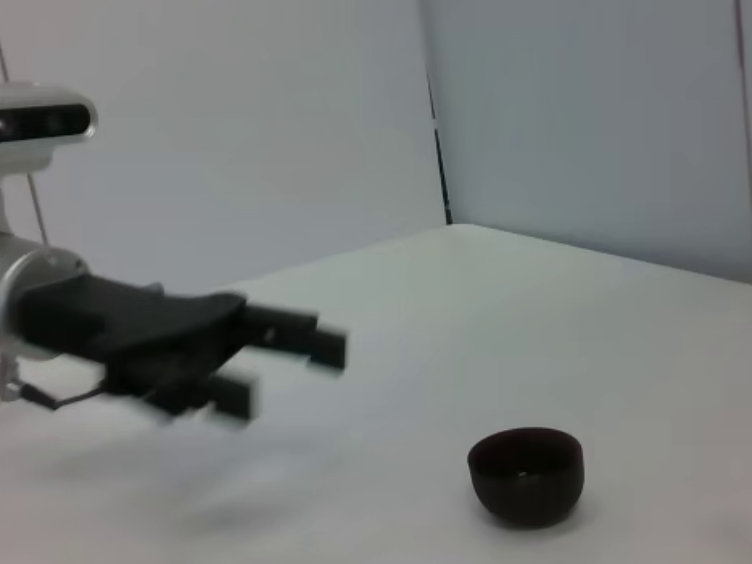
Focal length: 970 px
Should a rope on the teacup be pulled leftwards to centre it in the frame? yes
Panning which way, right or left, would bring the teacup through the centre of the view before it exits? right
